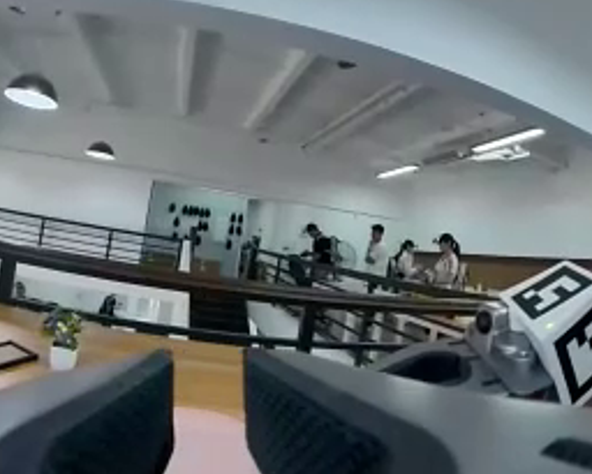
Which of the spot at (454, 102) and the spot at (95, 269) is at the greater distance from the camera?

The spot at (454, 102).

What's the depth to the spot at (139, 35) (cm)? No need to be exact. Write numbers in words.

Three hundred sixty-one centimetres.

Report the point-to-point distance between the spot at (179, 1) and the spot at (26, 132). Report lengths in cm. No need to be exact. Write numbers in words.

Five hundred eighty-eight centimetres.

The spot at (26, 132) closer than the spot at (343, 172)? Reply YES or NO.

YES.

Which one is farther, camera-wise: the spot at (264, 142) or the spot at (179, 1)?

The spot at (264, 142).

